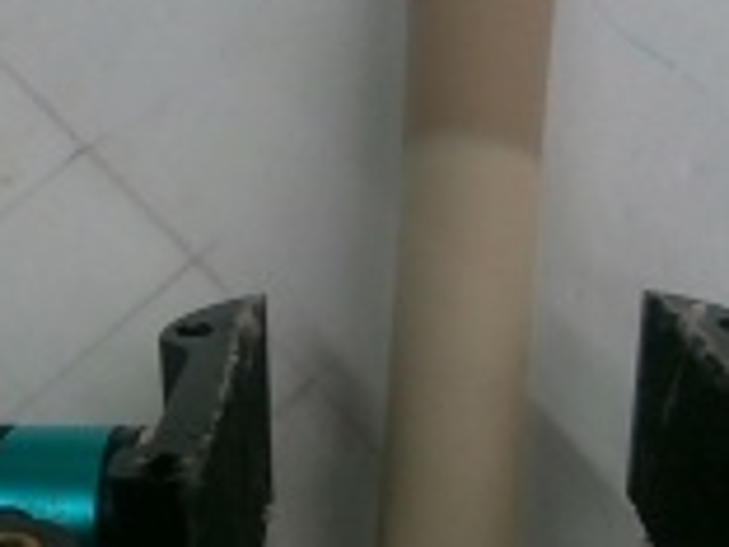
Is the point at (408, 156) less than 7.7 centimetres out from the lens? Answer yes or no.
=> no
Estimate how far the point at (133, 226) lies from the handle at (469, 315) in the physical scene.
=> 3.9 centimetres
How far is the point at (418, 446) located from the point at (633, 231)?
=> 3.8 centimetres
